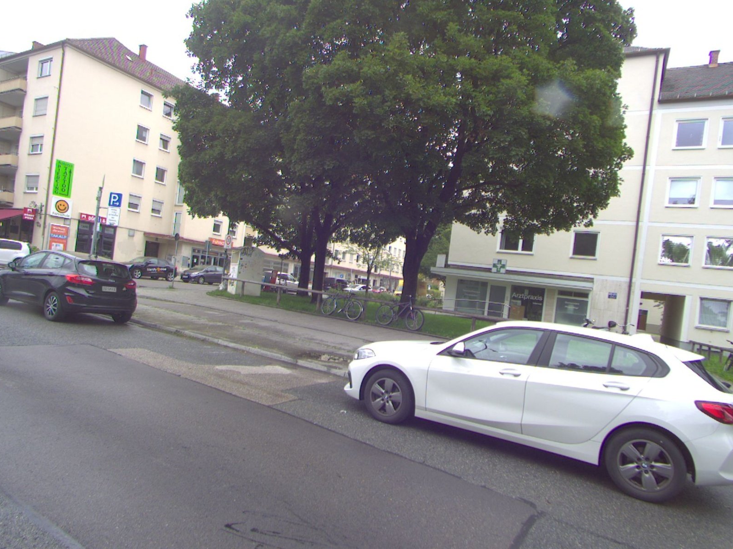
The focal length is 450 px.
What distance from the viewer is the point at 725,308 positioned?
2277cm

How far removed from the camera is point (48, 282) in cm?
940

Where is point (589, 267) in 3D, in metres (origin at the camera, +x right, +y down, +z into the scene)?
(12.47, -0.35, 25.52)

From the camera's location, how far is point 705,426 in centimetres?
397

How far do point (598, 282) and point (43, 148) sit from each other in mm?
37668

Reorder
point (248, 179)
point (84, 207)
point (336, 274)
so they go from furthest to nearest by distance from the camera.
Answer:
point (336, 274)
point (84, 207)
point (248, 179)

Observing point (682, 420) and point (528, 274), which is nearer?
point (682, 420)

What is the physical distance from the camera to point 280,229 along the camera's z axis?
29.8 metres

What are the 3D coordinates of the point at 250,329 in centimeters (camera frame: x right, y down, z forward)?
(-298, 136, 1155)

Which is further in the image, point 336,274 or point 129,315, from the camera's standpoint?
point 336,274

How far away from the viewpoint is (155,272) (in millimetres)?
30078

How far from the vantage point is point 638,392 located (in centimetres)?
424

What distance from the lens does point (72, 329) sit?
28.7 ft

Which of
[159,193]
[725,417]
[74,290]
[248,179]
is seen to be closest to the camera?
[725,417]

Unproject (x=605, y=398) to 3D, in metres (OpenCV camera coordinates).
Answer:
(2.28, 1.15, 4.34)

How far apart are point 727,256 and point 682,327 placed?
3.89m

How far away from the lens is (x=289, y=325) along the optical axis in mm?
12630

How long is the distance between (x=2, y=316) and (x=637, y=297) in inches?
1049

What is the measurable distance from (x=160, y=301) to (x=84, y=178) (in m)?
23.9

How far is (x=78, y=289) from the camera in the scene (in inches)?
366

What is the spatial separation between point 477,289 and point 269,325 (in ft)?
61.5

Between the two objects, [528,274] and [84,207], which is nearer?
[528,274]

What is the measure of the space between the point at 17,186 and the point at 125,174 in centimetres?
747
